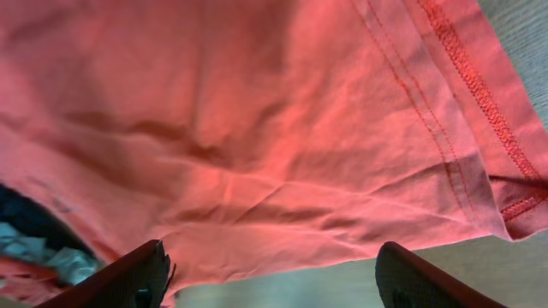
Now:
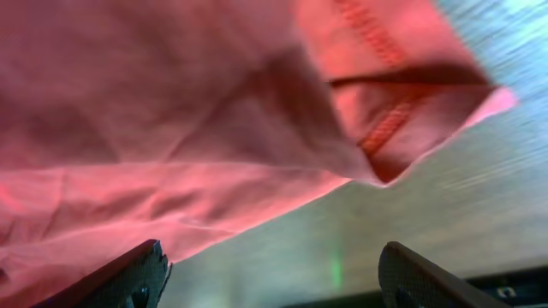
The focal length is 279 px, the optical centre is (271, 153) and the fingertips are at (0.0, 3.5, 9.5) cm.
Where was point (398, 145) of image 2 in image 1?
[524, 220]
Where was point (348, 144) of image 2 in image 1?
[495, 211]
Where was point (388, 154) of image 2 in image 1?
[516, 224]
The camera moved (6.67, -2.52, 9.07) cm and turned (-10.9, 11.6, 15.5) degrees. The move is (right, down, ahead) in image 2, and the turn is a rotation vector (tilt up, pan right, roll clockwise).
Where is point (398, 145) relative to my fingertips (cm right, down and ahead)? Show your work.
In image 1: (524, 220)
Lens distortion: small, but the shift is too small to rely on once the turn is undone
Estimated depth ≈ 10.1 cm
Right of the camera = (x − centre x) × depth / focal length = (398 − 271) × 10.1 / 279 = 4.6 cm
Down from the camera = (y − centre y) × depth / focal length = (145 − 153) × 10.1 / 279 = -0.3 cm
From the fingertips = (right, down, depth) − fingertips = (4.6, -0.3, 10.1) − (0.0, 3.5, 9.5) = (4.6, -3.8, 0.6) cm
Between the fingers? no
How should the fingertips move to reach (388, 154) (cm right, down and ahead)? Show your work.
In image 1: (516, 224)
Lens distortion: too large to triangulate
Estimated depth ≈ 10.3 cm
Right of the camera = (x − centre x) × depth / focal length = (388 − 271) × 10.3 / 279 = 4.3 cm
Down from the camera = (y − centre y) × depth / focal length = (154 − 153) × 10.3 / 279 = 0.0 cm
From the fingertips = (right, down, depth) − fingertips = (4.3, 0.0, 10.3) − (0.0, 3.5, 9.5) = (4.3, -3.5, 0.8) cm
Between the fingers? no
